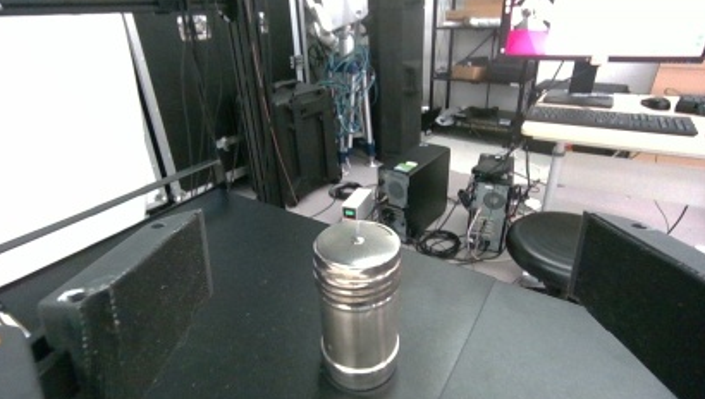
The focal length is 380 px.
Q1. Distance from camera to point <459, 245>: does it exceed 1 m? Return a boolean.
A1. true

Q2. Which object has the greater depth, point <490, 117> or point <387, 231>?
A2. point <490, 117>

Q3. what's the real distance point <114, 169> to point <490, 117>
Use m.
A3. approximately 2.47 m

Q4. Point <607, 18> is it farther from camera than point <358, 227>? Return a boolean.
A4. true

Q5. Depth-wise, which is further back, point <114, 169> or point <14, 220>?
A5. point <114, 169>

